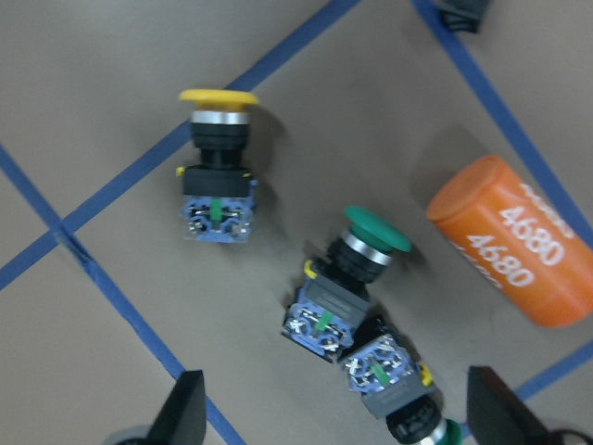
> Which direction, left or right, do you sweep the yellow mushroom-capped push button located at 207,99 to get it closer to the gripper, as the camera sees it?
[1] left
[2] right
2
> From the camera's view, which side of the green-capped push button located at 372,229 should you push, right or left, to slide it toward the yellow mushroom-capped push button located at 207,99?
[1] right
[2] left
1
